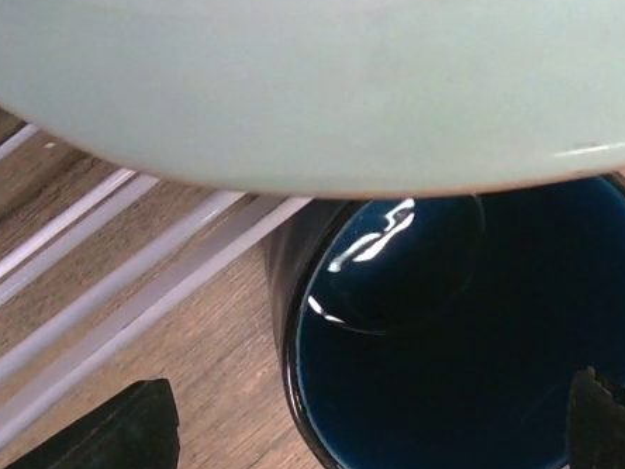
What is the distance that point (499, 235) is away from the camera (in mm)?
185

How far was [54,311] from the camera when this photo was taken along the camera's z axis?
0.18 meters

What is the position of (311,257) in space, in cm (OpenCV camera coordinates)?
(0.0, 0.4, 10.9)

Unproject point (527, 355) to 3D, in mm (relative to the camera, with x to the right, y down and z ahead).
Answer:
(62, 35, 155)

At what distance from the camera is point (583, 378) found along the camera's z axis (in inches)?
3.42

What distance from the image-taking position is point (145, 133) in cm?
5.4

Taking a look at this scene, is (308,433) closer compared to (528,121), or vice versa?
(528,121)

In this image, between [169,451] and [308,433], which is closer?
[169,451]

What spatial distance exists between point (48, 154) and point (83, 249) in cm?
3.1

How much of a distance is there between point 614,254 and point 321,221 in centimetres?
7.4

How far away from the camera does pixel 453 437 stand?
0.478 ft

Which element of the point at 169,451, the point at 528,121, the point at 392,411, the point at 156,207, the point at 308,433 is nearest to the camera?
the point at 528,121

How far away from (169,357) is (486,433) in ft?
0.36

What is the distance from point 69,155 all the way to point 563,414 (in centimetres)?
15.8

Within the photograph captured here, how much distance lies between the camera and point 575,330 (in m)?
0.14

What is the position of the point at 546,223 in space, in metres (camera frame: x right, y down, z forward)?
(0.069, -0.003, 0.156)

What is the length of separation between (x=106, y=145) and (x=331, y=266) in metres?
0.14

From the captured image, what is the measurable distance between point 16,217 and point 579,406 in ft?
0.53

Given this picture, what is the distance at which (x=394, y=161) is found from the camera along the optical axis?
45 millimetres

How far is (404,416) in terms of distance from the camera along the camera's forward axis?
154 mm

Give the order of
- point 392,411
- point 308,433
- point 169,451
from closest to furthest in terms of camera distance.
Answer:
1. point 169,451
2. point 308,433
3. point 392,411

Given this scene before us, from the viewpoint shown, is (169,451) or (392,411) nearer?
(169,451)

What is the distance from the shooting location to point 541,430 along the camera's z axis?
138 millimetres
